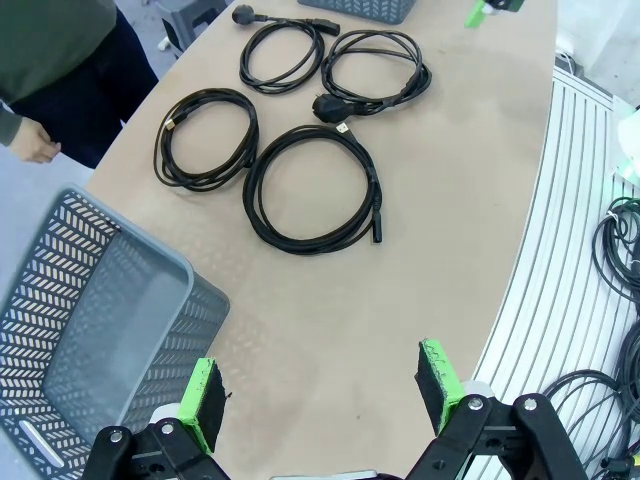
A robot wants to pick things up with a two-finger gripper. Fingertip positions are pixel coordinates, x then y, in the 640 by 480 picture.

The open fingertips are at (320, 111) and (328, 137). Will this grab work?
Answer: No

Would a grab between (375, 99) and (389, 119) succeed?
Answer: Yes

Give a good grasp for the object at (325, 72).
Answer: [[314, 127], [342, 84]]

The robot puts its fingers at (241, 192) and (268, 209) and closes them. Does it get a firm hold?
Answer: No

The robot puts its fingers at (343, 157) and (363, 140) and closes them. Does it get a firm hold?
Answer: Yes

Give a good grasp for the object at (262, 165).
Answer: [[237, 205], [272, 196]]

